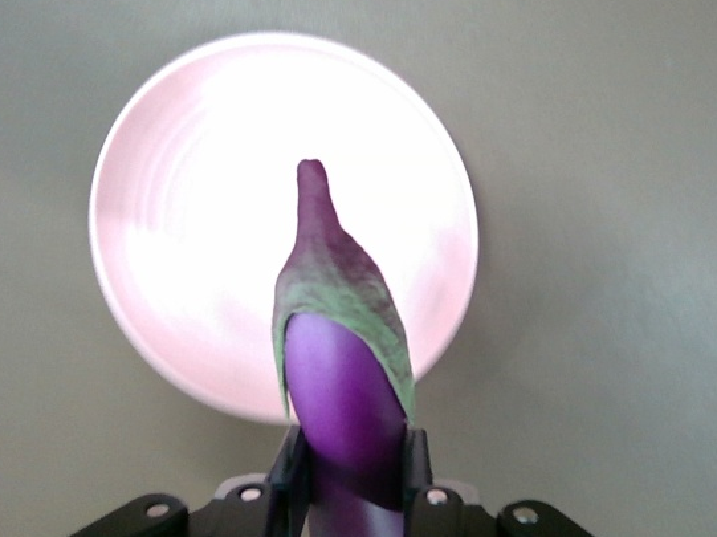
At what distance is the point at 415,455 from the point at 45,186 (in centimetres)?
26.4

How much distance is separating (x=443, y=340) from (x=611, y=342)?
0.102 m

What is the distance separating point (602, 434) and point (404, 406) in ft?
0.718

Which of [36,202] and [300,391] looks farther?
[36,202]

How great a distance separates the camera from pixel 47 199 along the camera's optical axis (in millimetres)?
297

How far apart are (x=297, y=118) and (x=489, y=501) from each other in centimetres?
25.6

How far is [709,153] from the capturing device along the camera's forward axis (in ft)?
0.850

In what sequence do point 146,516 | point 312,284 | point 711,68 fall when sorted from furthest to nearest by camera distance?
point 711,68
point 312,284
point 146,516

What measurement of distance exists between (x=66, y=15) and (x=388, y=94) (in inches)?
6.78

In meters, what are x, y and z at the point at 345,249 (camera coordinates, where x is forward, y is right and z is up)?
(0.138, -0.003, 0.005)

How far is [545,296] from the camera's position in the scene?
0.284m

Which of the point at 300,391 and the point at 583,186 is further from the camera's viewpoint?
the point at 583,186

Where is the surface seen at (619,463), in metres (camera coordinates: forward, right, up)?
(0.303, 0.161, -0.120)

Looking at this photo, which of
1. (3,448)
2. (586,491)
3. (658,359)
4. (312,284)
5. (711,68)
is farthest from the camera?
(3,448)

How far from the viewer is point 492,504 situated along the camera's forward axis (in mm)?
317

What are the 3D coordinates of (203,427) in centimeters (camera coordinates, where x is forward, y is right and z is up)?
(32.1, -9.6, -9.9)

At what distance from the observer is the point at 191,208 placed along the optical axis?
282mm

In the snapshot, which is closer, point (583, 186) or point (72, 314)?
point (583, 186)

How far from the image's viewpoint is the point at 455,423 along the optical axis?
30.6cm

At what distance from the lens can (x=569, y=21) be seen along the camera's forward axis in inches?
9.92

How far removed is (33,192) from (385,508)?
0.888ft

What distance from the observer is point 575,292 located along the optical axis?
28.2cm

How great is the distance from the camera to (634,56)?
9.94 inches
